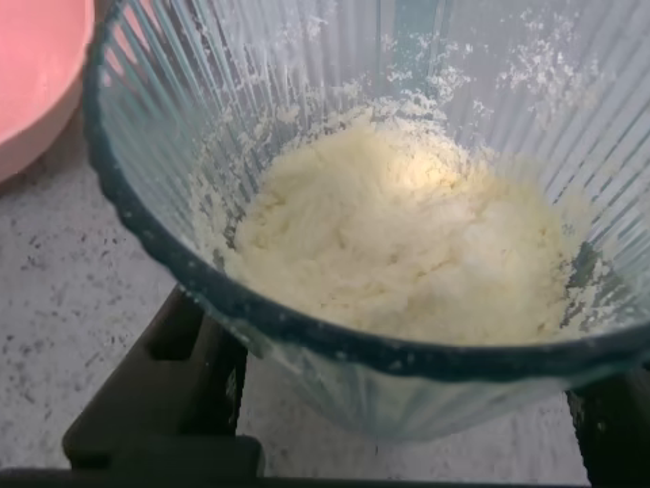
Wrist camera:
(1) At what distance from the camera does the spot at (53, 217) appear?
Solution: 21.1 cm.
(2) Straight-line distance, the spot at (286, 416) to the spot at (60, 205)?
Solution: 14.6 cm.
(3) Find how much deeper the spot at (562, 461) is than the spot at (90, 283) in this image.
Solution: 6.2 cm.
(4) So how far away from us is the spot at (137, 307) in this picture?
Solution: 21.1 cm.
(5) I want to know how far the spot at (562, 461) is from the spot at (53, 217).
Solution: 32.2 cm.
